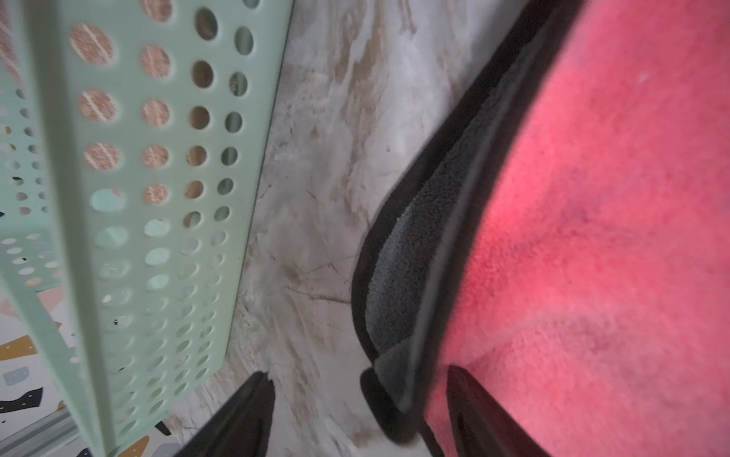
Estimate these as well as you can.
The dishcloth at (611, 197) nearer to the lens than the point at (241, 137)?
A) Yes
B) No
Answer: A
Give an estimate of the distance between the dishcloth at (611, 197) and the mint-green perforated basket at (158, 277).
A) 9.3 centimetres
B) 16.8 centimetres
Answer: B
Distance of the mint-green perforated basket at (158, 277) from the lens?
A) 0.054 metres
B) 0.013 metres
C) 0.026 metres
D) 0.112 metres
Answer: D
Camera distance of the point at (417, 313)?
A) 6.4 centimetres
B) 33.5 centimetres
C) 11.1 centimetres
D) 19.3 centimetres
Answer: C
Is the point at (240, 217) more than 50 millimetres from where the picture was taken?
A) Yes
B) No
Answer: A
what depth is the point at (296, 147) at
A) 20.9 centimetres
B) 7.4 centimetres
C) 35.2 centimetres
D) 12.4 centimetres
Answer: D
